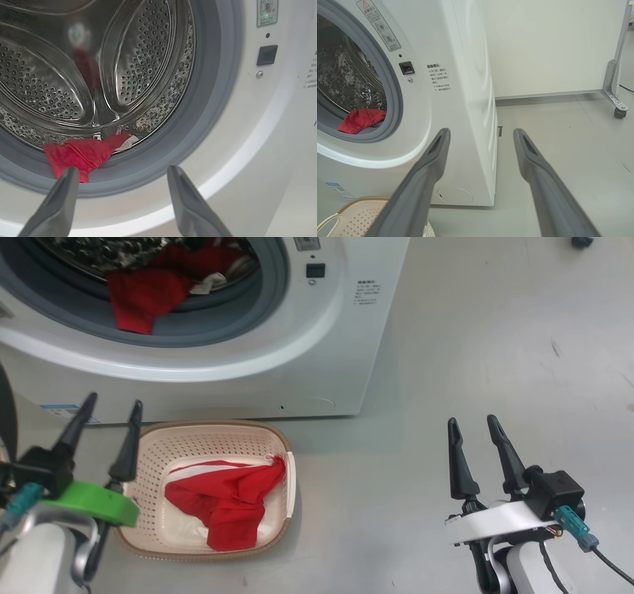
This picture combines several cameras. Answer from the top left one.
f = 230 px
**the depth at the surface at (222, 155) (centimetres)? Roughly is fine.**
~33 cm

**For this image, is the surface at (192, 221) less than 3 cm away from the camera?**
no

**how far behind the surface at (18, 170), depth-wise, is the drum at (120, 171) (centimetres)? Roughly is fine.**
~7 cm

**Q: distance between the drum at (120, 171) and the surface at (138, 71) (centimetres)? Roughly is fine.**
~33 cm

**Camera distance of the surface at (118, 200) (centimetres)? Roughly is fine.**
~31 cm

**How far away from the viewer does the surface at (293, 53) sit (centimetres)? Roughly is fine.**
~27 cm

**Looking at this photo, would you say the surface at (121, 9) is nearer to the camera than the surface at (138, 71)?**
yes

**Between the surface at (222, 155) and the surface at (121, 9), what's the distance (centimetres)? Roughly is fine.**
~36 cm

